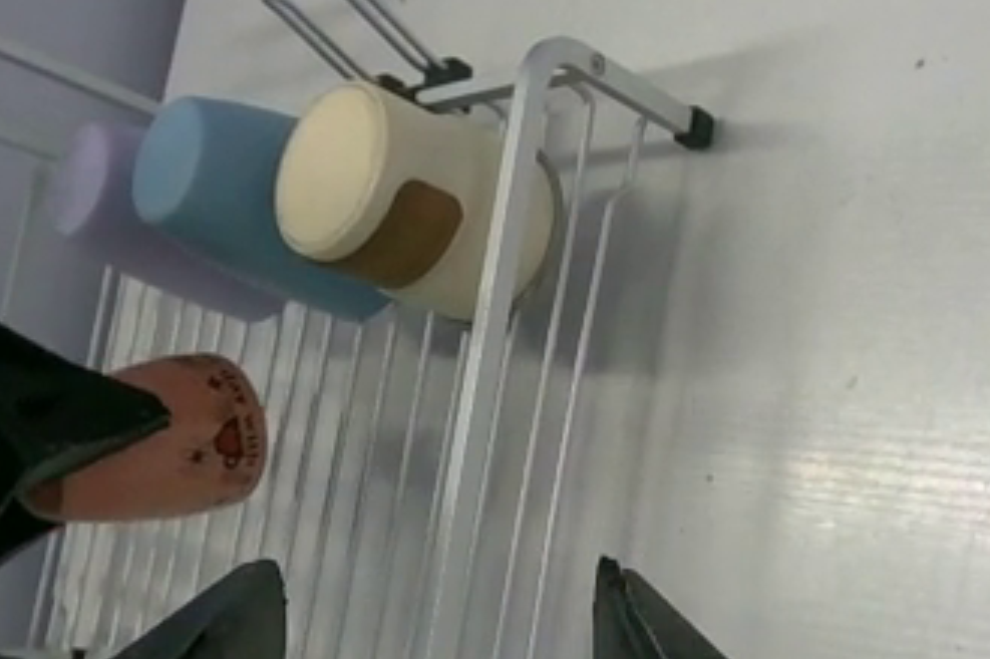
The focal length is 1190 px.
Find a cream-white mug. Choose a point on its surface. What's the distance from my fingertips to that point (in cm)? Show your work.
Where the fingertips would meet: pixel (433, 594), depth ≈ 14.9 cm
Cream-white mug: pixel (386, 182), depth ≈ 39.9 cm
Forward = object depth - fingertip depth = 39.9 - 14.9 = 25.0 cm
Right of the fingertips ≈ -2.5 cm
Down from the fingertips ≈ -10.8 cm
Distance = √(forward² + right² + down²) = √(25.0² + (-2.5)² + (-10.8)²) = 27.3 cm
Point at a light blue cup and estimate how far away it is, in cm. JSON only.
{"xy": [206, 160], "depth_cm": 44.5}
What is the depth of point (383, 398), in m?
0.580
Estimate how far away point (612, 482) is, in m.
0.470
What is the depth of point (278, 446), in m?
0.637
